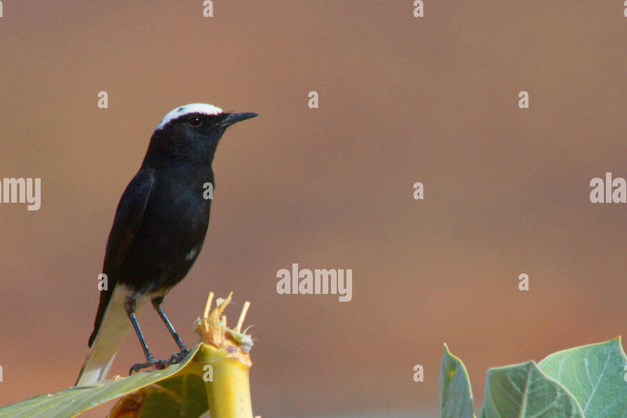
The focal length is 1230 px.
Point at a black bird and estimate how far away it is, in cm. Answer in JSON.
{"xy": [156, 232], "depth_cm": 62.6}
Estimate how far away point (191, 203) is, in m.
0.632
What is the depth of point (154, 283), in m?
0.631
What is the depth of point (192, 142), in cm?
63.9
